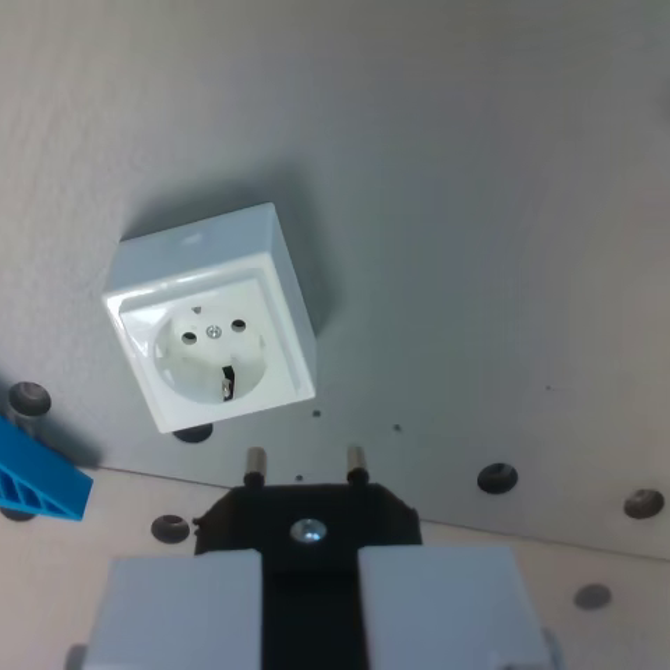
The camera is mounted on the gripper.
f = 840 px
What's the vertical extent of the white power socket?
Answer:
Approx. 2.0 in
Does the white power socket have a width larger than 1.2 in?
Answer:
Yes
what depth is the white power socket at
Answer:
Approx. 12.0 in
